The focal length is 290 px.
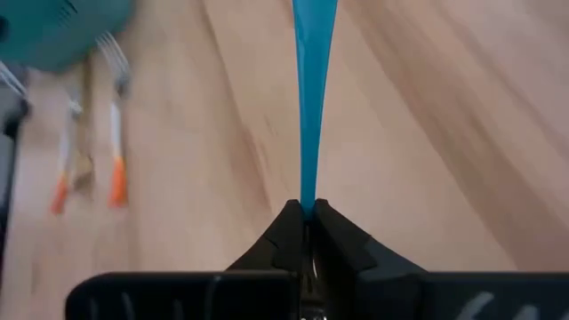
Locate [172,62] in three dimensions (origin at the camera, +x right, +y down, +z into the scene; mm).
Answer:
(-117, -105, 305)

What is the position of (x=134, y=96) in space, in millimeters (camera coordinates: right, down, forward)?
(-163, -72, 316)

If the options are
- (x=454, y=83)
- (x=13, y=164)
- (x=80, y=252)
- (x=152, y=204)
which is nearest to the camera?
(x=454, y=83)

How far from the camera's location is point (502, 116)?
0.16m

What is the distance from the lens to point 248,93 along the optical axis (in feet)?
0.80

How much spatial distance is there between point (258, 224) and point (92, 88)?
0.31 meters

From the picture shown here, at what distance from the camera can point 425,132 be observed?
17.3 centimetres

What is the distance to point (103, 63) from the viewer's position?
36.9cm

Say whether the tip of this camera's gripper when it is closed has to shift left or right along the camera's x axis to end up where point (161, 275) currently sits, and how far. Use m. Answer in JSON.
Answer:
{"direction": "left", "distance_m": 0.025}

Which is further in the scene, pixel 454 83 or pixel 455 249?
pixel 454 83

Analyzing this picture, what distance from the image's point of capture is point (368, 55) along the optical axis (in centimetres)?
20.6

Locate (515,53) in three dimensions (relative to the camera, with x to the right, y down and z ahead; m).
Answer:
(0.134, -0.062, 0.165)

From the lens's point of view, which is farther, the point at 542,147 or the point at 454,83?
the point at 454,83

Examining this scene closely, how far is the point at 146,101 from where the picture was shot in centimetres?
30.3

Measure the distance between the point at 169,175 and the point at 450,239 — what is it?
8.55 inches

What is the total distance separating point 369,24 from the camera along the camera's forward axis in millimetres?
214

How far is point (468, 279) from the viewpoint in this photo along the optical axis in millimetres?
35

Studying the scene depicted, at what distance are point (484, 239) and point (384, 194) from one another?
54mm

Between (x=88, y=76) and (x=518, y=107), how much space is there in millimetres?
449

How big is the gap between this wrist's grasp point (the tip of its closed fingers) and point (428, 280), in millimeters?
71

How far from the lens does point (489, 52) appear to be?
0.17 meters

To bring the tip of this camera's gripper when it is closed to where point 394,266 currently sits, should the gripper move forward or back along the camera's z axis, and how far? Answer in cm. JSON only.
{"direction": "back", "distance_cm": 4.9}

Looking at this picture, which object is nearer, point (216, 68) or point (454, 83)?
point (454, 83)

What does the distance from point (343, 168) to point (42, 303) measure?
1.031 feet

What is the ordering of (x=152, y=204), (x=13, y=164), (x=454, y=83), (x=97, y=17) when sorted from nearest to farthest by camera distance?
(x=454, y=83) < (x=152, y=204) < (x=97, y=17) < (x=13, y=164)

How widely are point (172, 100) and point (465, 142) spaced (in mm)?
251

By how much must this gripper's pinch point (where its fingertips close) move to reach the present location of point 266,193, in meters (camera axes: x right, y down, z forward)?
(-0.022, 0.004, 0.099)
